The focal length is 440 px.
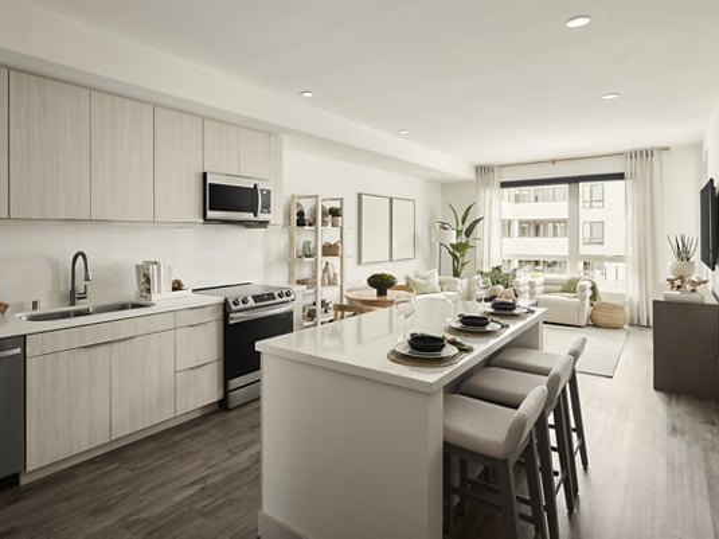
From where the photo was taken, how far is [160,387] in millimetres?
3063

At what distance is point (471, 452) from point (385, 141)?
4403mm

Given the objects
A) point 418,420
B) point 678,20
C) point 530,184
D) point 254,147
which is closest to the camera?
point 418,420

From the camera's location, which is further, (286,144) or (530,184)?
(530,184)

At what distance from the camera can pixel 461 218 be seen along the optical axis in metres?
7.99

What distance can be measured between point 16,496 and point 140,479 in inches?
23.1

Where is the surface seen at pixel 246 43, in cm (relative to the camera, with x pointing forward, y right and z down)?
(295, -75, -151)

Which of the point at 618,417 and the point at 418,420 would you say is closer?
the point at 418,420

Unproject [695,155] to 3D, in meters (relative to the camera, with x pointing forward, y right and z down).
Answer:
(6.05, 4.73, -1.61)

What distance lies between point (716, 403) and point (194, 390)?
4.14 metres

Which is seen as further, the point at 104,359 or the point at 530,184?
the point at 530,184

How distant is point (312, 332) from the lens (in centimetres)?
220

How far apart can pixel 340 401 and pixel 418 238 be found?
20.1 feet

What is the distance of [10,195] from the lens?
8.52ft

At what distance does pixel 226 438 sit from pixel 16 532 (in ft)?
3.82

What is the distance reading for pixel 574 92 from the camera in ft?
12.7

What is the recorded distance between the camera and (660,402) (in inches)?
139

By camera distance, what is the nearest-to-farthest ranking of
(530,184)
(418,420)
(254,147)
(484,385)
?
(418,420)
(484,385)
(254,147)
(530,184)

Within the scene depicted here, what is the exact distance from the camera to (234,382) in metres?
3.53

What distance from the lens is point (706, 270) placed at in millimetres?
5699

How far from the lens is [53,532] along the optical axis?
2062 millimetres

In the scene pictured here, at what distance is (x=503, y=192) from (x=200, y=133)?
575 cm

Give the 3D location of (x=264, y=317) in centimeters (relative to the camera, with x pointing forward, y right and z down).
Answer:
(375, -81, 41)
